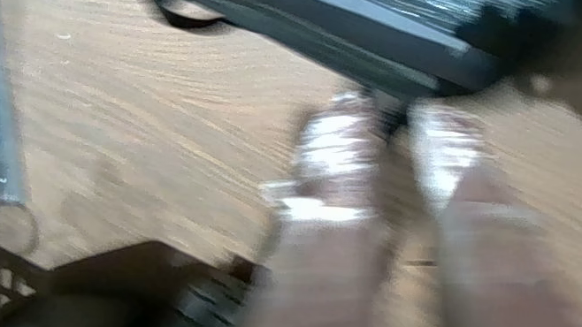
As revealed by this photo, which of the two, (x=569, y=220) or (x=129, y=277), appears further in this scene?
(x=129, y=277)

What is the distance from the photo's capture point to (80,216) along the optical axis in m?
0.688

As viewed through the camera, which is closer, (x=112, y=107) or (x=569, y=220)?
(x=569, y=220)

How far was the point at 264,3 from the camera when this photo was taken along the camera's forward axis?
0.981 feet

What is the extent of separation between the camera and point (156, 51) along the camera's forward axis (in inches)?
21.54

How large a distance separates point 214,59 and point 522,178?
288 mm

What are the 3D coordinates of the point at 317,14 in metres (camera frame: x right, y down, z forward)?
(0.013, -0.076, 0.289)

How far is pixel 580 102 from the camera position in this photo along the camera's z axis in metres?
0.415

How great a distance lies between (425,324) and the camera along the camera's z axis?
0.563 meters

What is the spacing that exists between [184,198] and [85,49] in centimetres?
17.6

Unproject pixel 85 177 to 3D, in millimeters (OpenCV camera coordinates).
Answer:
(-226, 15, 657)

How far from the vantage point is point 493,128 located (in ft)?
1.480

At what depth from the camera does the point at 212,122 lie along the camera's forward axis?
21.88 inches

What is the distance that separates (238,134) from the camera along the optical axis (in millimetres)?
550

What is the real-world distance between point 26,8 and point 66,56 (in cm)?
5.9

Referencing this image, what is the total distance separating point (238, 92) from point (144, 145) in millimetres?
132

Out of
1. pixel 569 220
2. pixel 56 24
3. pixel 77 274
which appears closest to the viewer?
pixel 569 220

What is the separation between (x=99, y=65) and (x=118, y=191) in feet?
0.462

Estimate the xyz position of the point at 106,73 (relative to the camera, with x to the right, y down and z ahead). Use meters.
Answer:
(-0.180, -0.089, 0.581)

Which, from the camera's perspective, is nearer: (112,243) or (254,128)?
(254,128)

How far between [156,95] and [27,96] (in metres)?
0.167

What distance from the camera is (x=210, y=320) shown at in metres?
0.528

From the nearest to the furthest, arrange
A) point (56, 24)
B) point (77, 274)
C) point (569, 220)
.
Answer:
1. point (569, 220)
2. point (56, 24)
3. point (77, 274)
